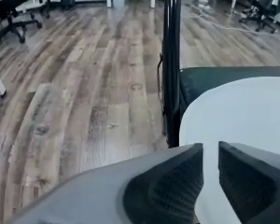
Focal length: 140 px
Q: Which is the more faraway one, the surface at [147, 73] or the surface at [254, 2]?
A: The surface at [254, 2]
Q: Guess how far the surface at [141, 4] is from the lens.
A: Approximately 2.03 m
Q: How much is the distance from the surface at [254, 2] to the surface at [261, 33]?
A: Approximately 0.51 m
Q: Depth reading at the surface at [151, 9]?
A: Approximately 1.80 m
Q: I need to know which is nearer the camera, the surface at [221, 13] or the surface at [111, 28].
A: The surface at [111, 28]
